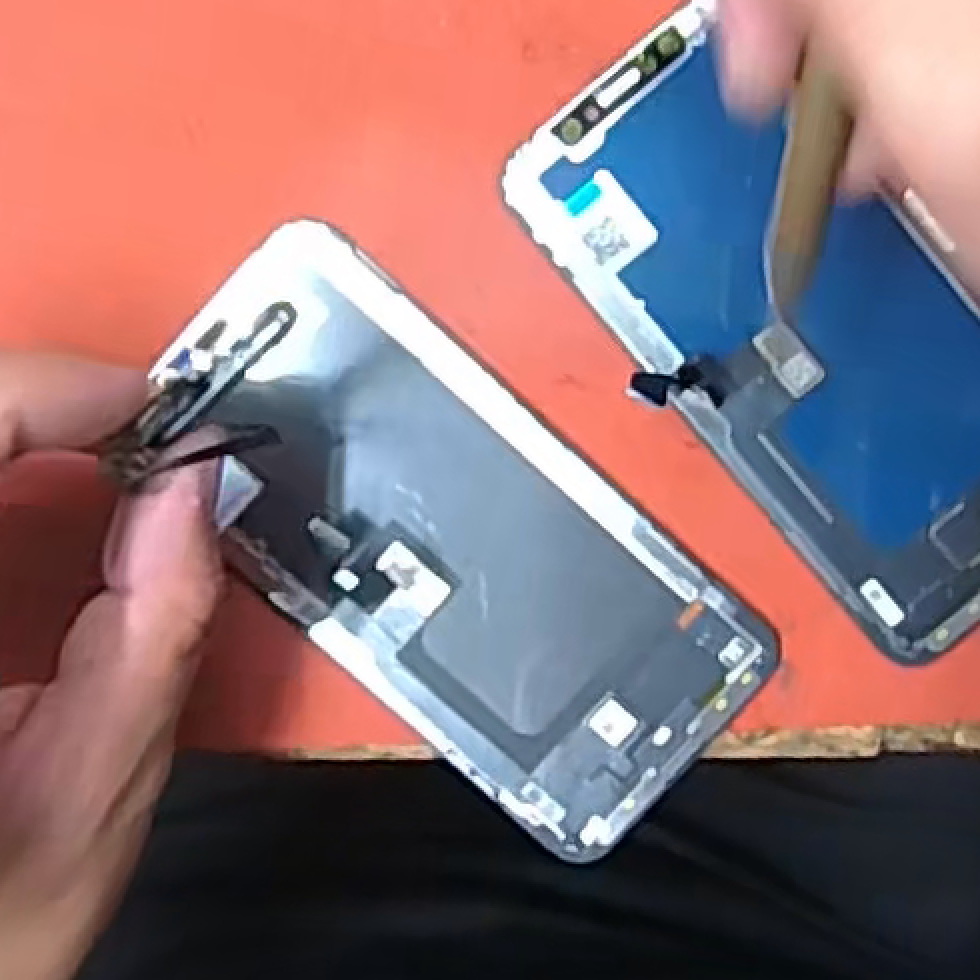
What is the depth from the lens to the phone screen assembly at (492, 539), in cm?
27.8
